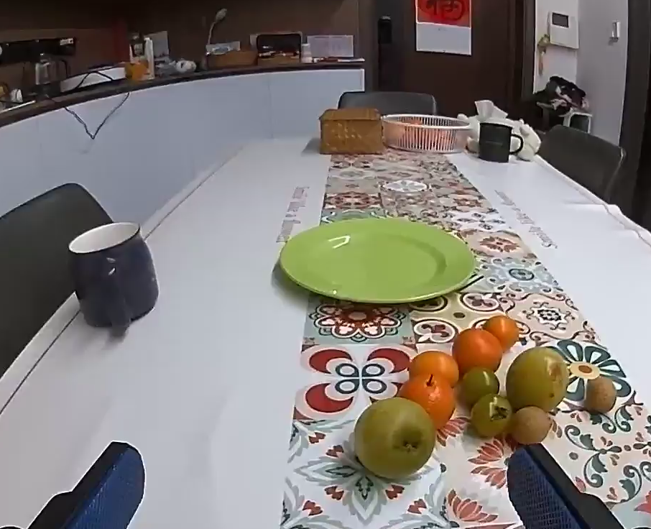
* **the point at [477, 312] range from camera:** 0.42m
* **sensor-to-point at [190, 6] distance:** 2.09m
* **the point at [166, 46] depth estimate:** 2.19m
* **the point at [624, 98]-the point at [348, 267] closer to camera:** The point at [348, 267]
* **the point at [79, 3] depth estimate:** 1.61m
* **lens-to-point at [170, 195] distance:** 1.91m
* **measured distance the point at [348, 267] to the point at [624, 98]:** 1.99m
